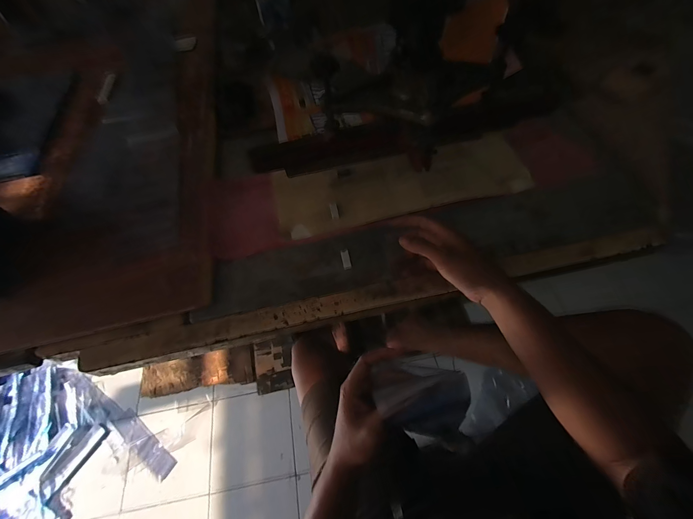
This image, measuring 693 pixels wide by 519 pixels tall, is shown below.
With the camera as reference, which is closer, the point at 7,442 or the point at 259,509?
the point at 259,509

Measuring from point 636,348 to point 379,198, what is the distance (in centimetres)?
54.8

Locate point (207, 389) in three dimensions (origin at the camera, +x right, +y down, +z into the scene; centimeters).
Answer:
(-57.2, 53.5, 127.5)

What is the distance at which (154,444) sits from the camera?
46.75 inches

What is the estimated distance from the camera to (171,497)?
1.092 metres

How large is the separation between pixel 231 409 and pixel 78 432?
60.7cm

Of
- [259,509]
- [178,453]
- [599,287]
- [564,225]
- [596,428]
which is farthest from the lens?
[178,453]

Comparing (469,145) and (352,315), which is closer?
(352,315)

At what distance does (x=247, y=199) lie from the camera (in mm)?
559

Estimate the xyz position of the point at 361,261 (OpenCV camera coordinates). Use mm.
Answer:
(23, 3, 477)

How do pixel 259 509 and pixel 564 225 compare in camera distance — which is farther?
pixel 259 509

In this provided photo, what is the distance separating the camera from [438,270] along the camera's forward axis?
39.2cm

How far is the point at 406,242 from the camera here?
0.408 meters

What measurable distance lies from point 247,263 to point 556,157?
58.3cm

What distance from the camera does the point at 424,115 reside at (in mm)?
389

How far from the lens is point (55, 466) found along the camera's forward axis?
1.158 m

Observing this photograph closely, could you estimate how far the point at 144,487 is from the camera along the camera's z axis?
1115mm

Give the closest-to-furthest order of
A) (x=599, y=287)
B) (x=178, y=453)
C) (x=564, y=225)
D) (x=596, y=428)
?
(x=596, y=428) → (x=564, y=225) → (x=599, y=287) → (x=178, y=453)

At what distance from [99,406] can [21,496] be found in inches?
12.78

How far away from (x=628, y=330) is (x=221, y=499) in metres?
1.304

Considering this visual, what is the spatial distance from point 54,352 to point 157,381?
3.270 ft

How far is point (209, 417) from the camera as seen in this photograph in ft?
3.995

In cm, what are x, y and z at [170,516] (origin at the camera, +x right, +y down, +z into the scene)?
(-60.2, 87.9, 106.1)
